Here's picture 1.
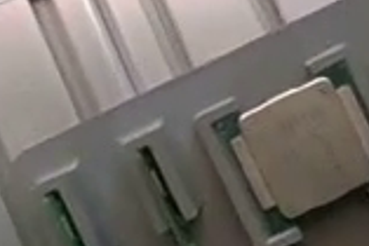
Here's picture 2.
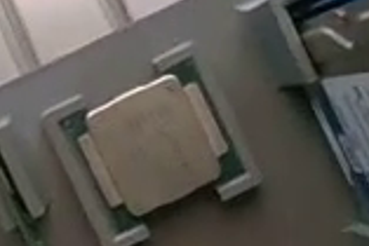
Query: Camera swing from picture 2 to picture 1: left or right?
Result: Left
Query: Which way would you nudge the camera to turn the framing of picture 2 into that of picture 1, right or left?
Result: Left
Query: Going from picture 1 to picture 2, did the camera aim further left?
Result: No
